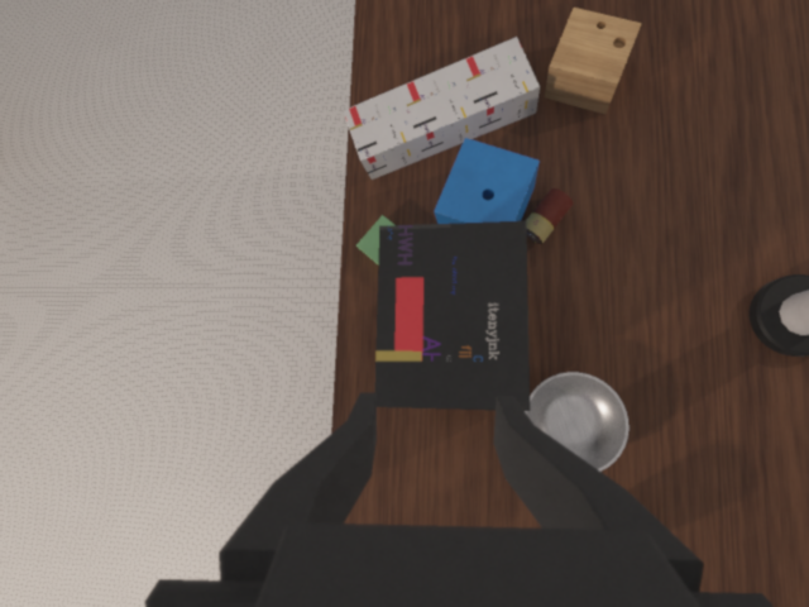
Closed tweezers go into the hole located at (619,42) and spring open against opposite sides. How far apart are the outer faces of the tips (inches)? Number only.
0.6

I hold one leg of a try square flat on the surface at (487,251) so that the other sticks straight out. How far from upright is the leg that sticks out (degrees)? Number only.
0

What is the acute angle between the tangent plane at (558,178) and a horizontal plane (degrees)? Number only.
0

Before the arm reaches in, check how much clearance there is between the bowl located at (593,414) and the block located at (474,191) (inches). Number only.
6.2

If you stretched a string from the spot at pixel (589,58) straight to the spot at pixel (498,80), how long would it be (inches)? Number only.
4.2

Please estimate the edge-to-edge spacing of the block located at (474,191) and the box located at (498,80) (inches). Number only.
1.3

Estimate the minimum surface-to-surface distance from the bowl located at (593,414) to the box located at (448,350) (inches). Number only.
0.4

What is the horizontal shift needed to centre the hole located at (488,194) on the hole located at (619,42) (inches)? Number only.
9.3

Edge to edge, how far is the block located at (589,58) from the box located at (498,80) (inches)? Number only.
0.7

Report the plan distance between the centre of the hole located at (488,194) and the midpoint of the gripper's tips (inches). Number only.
9.0

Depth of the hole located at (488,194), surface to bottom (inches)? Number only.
0.7

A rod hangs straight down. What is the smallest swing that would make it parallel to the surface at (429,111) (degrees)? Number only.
90

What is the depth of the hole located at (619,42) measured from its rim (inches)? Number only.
0.4

